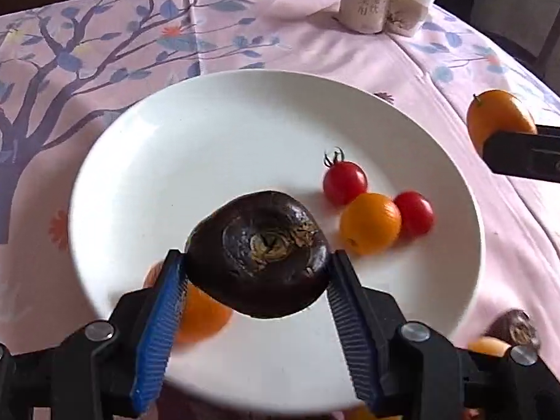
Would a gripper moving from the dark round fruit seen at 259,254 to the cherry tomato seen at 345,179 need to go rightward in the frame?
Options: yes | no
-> yes
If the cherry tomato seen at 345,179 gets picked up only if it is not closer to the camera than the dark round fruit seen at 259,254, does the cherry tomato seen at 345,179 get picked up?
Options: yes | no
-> yes
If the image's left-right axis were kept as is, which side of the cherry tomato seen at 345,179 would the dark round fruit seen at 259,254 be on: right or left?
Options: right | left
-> left
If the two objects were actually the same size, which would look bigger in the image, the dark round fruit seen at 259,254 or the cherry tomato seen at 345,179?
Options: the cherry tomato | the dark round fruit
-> the dark round fruit
